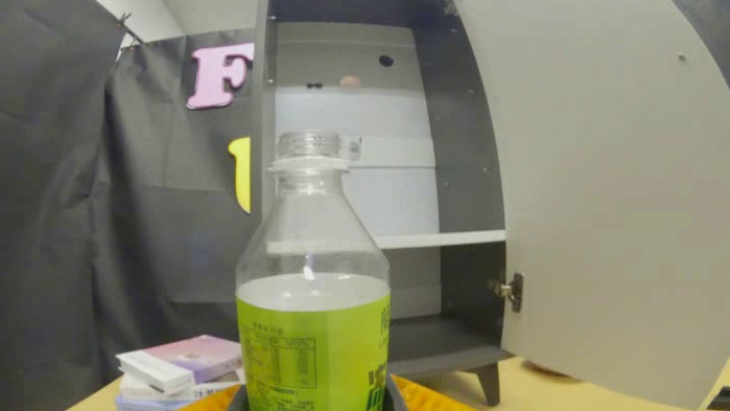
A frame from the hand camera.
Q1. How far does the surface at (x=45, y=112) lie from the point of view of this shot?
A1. About 619 mm

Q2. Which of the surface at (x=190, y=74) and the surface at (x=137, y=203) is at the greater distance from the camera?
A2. The surface at (x=190, y=74)

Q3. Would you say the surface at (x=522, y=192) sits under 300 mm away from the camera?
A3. Nope

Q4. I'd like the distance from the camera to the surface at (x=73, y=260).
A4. About 697 mm

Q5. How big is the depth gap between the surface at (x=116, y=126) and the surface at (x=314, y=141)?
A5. About 787 mm

